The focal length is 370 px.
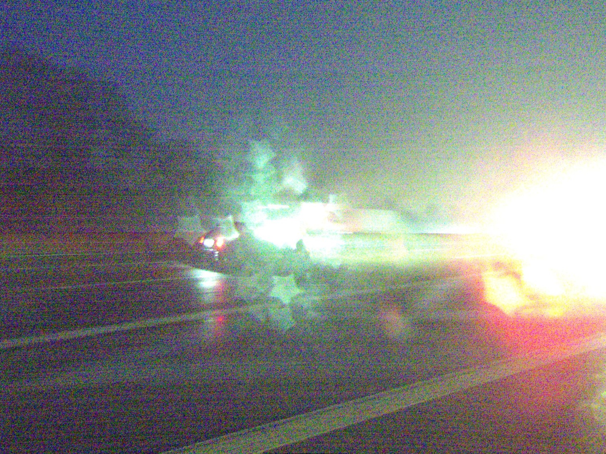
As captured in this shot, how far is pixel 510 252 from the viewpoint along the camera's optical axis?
1827cm

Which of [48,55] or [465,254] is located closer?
[48,55]

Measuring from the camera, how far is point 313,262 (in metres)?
13.3

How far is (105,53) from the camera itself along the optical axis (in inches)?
51.2

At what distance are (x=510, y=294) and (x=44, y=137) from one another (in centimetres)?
893

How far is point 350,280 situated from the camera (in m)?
9.59

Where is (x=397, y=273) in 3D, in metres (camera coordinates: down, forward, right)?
(1.33, 10.90, 2.80)

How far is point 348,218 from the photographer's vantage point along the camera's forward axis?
1717 inches

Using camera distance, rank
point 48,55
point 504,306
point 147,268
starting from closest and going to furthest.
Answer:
point 48,55, point 504,306, point 147,268

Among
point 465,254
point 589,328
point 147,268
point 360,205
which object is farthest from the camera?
point 360,205

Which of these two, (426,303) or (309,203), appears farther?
(309,203)

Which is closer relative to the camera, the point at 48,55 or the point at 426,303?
the point at 48,55

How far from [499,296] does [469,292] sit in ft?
2.00

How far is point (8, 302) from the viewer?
253 inches

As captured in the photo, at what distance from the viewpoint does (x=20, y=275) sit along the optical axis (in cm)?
910

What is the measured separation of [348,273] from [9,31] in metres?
10.2

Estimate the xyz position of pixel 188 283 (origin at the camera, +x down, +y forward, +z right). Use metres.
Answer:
(1.25, 8.56, -2.59)

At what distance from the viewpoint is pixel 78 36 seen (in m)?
1.16

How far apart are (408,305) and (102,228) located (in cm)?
1687

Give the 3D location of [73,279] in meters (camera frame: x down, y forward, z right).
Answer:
(1.14, 8.59, -5.19)

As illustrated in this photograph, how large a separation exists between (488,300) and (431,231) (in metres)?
25.7

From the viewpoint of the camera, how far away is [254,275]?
9832 millimetres

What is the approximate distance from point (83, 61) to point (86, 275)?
9156 millimetres
